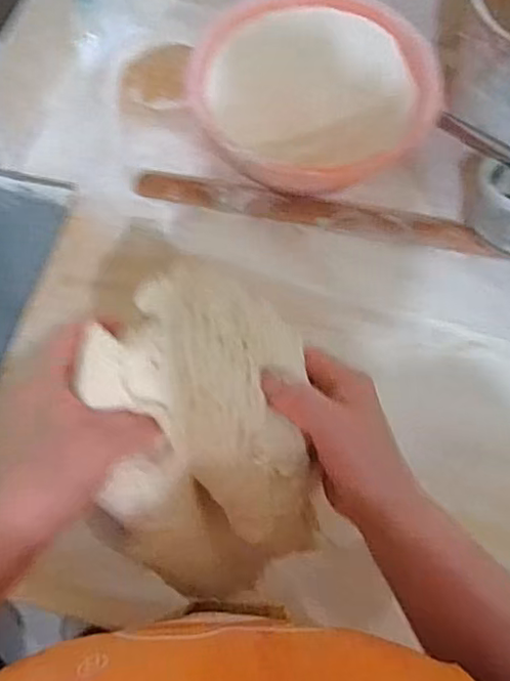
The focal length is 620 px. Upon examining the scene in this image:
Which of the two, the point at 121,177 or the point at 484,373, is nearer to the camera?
the point at 484,373

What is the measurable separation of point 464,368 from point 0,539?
494 millimetres

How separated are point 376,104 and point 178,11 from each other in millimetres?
311

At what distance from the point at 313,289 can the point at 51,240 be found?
0.31 metres

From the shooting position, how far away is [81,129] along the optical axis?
75.5 centimetres

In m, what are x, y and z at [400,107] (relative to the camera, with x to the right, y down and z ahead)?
(0.166, -0.267, 0.697)

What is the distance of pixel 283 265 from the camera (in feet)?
2.33

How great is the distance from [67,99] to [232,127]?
22.4cm

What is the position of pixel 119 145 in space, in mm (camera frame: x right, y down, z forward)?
(-169, -243, 748)

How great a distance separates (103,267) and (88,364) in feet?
1.16

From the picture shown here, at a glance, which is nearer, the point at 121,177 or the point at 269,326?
the point at 269,326

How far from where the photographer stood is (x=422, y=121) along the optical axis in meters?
0.69

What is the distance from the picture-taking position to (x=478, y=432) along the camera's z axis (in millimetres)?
646

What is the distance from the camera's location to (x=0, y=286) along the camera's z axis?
0.69 meters

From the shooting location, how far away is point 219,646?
32.6 centimetres

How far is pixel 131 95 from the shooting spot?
2.534ft

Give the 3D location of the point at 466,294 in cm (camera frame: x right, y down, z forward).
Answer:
(23.6, -5.2, 69.9)

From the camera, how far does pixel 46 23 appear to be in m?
0.72

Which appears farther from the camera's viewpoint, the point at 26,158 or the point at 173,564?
the point at 26,158

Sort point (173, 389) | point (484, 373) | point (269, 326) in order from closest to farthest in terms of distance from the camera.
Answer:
point (173, 389), point (269, 326), point (484, 373)

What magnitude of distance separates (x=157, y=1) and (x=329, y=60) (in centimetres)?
26.7

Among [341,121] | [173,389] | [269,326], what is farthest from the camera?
[341,121]

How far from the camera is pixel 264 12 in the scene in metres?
0.70
